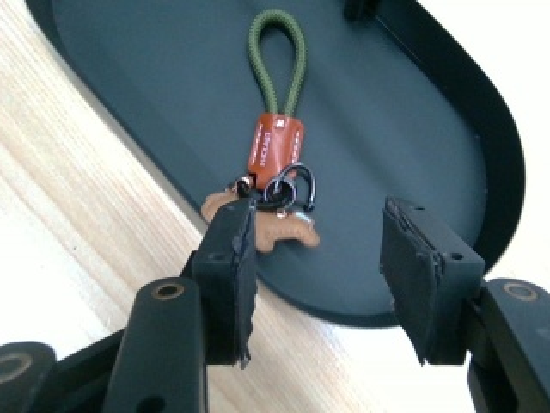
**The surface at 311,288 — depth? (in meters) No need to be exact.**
0.19 meters

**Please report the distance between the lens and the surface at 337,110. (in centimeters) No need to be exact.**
21 centimeters

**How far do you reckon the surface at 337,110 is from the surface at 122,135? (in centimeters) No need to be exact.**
12 centimeters

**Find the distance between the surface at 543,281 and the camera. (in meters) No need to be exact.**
0.20 meters

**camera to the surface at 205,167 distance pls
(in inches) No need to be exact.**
8 inches

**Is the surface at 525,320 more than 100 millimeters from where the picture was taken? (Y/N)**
N

